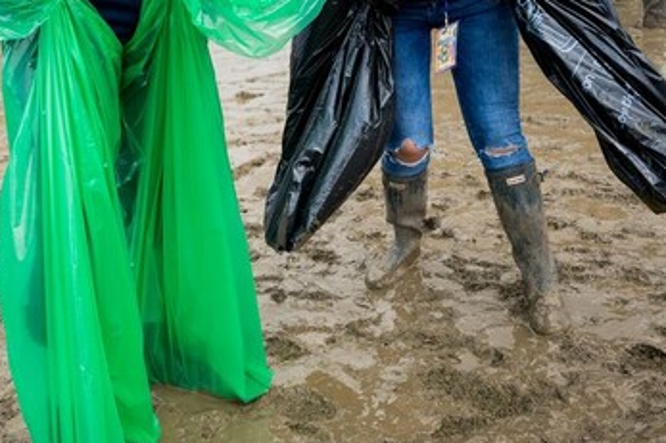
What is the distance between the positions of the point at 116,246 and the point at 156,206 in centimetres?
31

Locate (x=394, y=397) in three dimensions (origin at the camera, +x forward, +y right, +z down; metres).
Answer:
(1.99, 0.14, 0.42)

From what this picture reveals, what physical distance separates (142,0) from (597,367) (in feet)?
4.51

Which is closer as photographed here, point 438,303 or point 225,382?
point 225,382

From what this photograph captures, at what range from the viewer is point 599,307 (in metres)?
2.33

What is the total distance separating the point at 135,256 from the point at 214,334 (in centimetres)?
26

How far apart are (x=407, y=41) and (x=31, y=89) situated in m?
1.00

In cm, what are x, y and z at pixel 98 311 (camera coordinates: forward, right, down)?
(153, -45, 17)

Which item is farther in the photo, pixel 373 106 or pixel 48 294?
pixel 373 106

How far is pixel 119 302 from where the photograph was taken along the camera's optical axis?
5.10 feet

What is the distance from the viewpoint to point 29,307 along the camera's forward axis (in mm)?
1462

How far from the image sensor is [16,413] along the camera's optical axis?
6.55ft

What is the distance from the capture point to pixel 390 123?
1969mm

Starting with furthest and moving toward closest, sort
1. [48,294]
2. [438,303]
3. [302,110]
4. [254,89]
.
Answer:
1. [254,89]
2. [438,303]
3. [302,110]
4. [48,294]

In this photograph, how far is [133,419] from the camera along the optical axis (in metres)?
1.67

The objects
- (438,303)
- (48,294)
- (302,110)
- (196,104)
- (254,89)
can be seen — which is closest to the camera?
(48,294)

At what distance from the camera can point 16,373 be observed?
1498 mm

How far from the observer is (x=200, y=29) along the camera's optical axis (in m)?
1.61

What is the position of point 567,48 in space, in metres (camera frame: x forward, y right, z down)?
(1.93, 0.54, -0.40)

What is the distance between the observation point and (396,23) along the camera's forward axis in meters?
2.06

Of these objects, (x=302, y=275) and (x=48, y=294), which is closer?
(x=48, y=294)

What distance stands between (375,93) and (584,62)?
481 mm

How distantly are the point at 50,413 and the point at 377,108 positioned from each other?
1.00 meters
